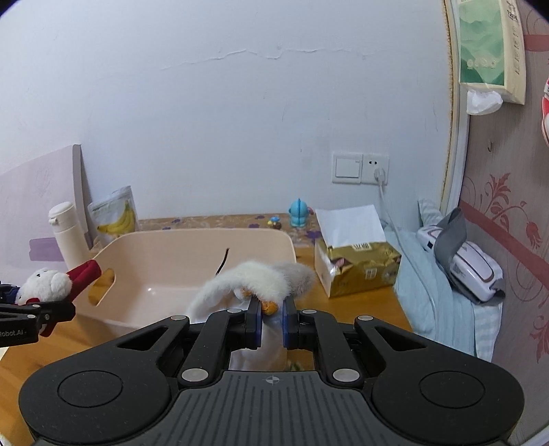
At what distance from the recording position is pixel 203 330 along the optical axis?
8.1 centimetres

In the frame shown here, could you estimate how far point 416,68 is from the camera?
522 mm

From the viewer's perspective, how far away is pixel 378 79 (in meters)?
0.553

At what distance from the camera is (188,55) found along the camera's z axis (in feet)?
1.714

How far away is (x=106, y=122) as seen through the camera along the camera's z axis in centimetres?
59.4

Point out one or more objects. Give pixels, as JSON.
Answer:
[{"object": "fluffy white toy", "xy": [254, 278]}]

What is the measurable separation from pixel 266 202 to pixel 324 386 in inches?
27.33

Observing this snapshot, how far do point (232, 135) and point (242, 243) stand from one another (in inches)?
14.94

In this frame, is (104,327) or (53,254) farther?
(53,254)

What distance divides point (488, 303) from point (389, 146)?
49.7 centimetres

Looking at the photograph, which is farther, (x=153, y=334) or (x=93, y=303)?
(x=93, y=303)

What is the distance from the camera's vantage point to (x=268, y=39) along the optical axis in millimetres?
509

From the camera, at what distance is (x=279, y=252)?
38.5 centimetres

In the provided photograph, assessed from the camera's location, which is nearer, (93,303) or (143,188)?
(93,303)

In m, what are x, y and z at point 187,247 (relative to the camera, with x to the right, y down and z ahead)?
(-0.140, 0.010, 0.408)

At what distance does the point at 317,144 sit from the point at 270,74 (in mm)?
230

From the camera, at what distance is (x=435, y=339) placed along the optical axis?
38.1cm

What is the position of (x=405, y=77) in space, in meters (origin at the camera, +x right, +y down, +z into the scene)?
(0.373, -0.463, 0.541)
